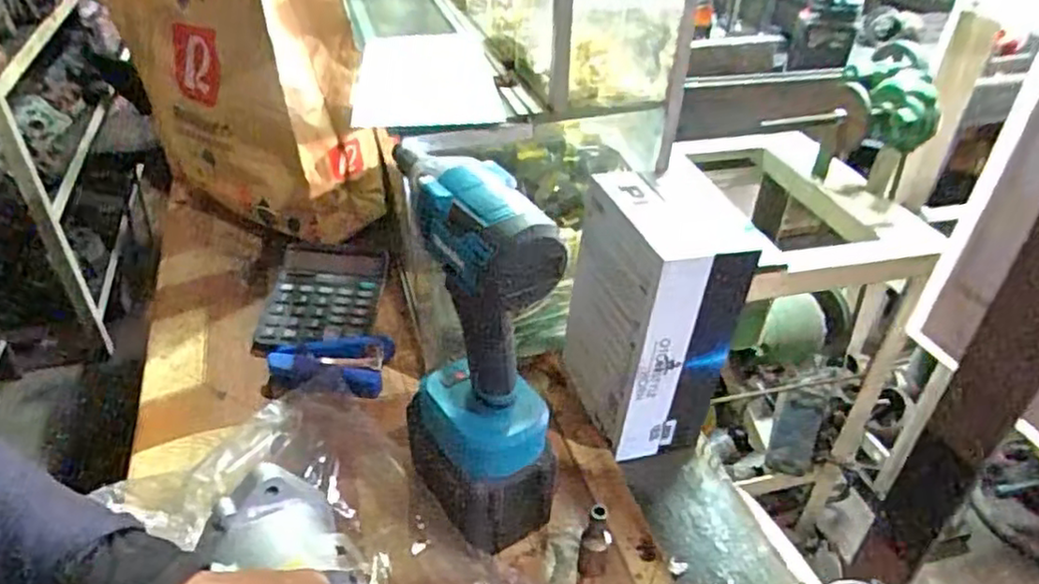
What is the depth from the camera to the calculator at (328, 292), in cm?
75.1
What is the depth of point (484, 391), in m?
0.435
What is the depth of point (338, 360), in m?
0.663
